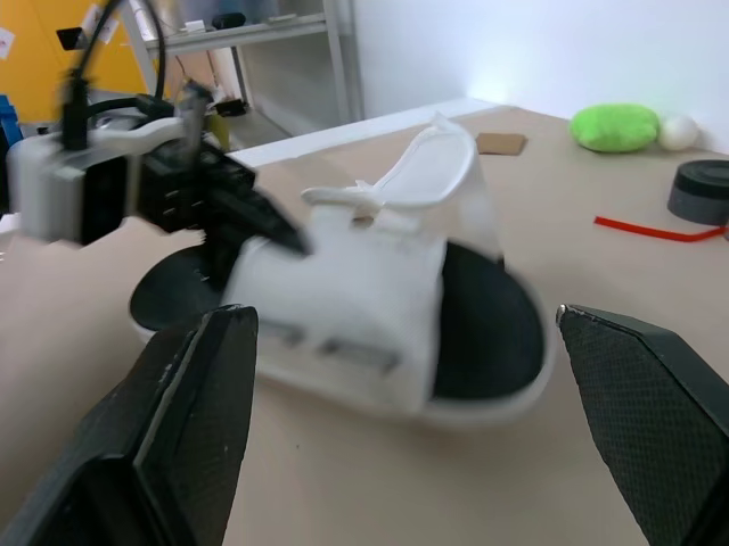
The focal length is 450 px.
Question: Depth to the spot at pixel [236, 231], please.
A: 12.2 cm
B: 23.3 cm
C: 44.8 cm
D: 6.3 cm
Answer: B

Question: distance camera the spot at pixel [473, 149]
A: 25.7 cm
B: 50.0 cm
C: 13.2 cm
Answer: A

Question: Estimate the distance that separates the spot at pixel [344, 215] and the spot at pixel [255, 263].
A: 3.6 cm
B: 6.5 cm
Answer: B

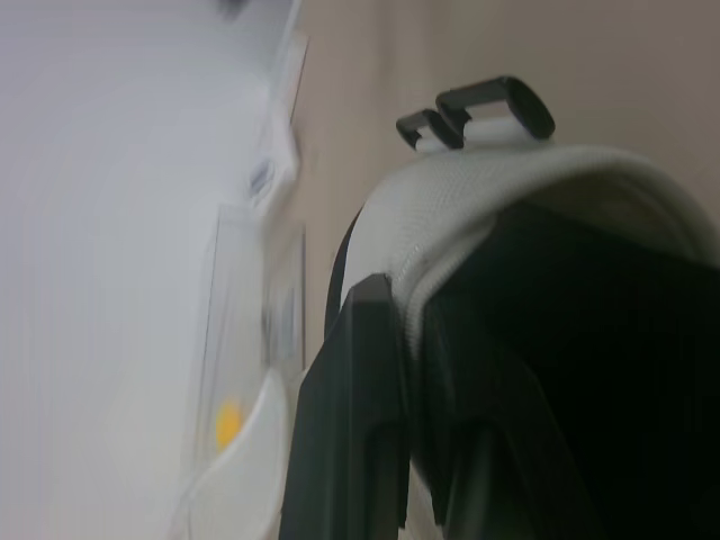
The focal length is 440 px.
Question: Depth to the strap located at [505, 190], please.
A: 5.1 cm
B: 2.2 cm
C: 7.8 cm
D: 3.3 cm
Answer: C

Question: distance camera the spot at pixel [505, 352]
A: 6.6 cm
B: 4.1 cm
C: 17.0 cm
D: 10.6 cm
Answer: A

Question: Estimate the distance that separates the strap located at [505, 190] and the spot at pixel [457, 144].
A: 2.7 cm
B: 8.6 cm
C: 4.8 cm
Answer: C

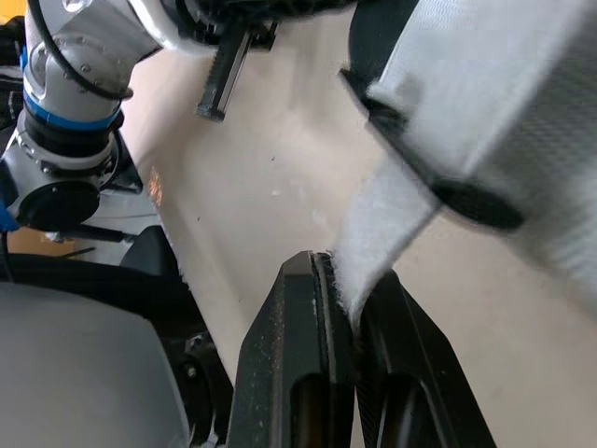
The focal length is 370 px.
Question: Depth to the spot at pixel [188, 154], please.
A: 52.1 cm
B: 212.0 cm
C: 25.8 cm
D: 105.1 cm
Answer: C

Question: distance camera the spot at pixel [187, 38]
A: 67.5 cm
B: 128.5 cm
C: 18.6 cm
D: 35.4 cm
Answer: C

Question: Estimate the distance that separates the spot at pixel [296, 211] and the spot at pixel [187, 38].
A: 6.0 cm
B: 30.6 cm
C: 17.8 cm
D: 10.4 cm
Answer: D

